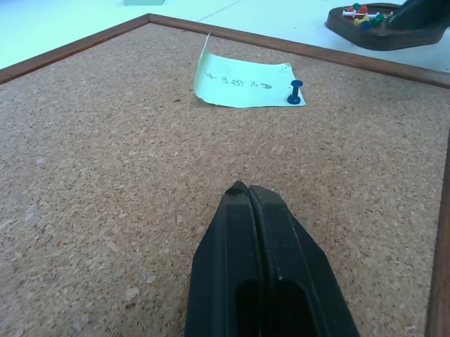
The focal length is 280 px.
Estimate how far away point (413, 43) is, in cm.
24.6
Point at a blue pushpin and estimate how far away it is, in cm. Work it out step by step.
Location: (294, 98)
Opposite edges: (293, 104), (296, 79)
Size in pixels = √((296 - 293)² + (104 - 79)²) = 25 px
Actual size ≈ 1.6 cm
Depth = focal length · actual size / size in pixels = 280 · 1.6 / 25 = 17.9 cm
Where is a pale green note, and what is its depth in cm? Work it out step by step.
Location: (228, 82)
Opposite edges: (198, 65), (304, 102)
Size in pixels = √((304 - 198)² + (102 - 65)²) = 112 px
Actual size ≈ 7.8 cm
Depth = focal length · actual size / size in pixels = 280 · 7.8 / 112 = 19.5 cm
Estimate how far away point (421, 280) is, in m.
0.10
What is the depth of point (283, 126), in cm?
16.1
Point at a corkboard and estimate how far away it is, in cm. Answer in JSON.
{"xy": [119, 164], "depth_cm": 14.0}
